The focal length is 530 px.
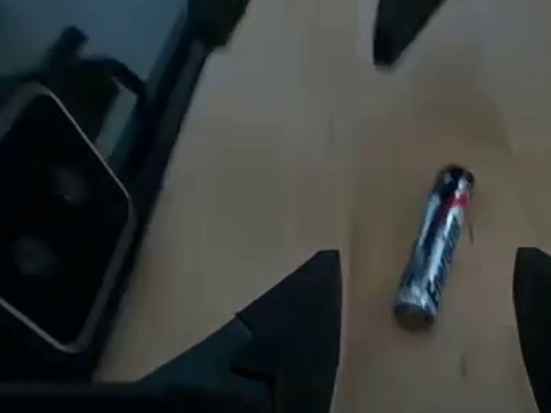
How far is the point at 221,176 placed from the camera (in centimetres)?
16.2

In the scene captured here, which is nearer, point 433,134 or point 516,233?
point 516,233

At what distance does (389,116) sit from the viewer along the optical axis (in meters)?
0.166

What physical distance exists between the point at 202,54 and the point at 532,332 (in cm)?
16.4

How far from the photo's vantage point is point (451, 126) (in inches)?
6.19

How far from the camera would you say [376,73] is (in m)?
0.182

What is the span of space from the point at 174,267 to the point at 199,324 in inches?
0.75

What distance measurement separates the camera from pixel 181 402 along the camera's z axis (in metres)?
0.041

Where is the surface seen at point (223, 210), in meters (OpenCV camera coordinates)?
(-0.014, 0.001, 0.153)

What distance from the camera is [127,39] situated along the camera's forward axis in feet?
0.731

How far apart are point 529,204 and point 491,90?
5.1 centimetres

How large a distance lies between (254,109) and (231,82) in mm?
20

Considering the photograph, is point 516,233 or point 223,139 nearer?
point 516,233

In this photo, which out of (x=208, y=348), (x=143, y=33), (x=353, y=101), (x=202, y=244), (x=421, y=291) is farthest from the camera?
(x=143, y=33)

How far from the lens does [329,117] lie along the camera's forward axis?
0.171 meters

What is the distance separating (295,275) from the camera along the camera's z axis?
0.299 ft

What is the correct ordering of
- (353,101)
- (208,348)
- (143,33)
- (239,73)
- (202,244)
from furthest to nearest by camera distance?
(143,33), (239,73), (353,101), (202,244), (208,348)

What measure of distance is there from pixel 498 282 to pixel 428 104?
6.9 cm

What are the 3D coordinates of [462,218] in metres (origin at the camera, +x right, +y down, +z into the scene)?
(0.048, 0.003, 0.130)

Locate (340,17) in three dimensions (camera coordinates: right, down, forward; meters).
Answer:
(0.027, -0.077, 0.212)

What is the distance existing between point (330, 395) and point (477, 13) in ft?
0.543

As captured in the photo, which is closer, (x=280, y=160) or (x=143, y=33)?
(x=280, y=160)

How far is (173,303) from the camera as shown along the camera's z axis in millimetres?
136
